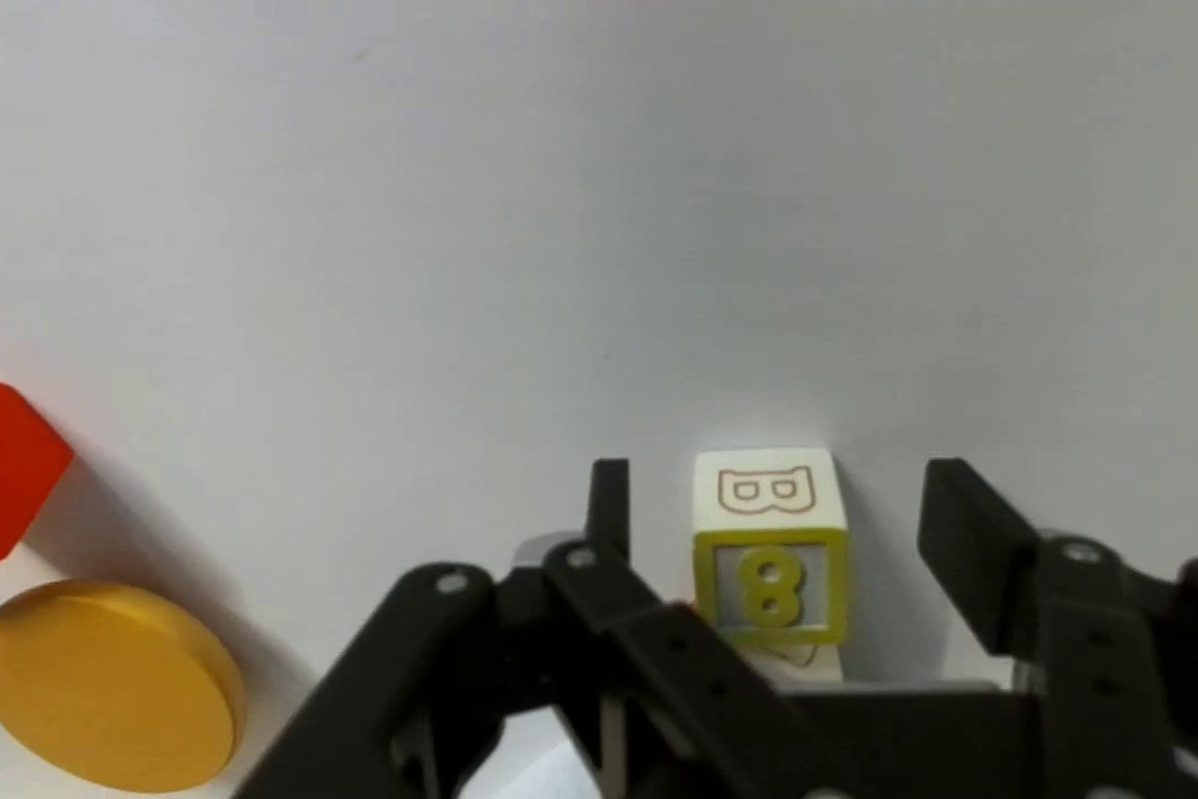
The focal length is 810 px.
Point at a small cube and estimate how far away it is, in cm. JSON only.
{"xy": [772, 528], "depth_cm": 15.3}
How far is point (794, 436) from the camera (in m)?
0.179
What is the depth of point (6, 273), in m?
0.184
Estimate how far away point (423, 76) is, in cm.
15.3
